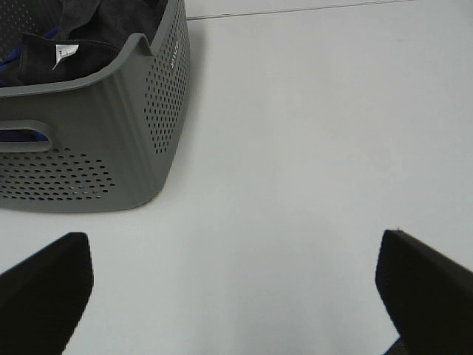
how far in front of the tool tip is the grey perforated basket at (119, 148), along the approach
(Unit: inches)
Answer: About 8.7 inches
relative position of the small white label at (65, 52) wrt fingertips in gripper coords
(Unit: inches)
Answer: Left 7.7 inches, then up 1.5 inches, then forward 13.9 inches
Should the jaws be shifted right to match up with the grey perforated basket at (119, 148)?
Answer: No
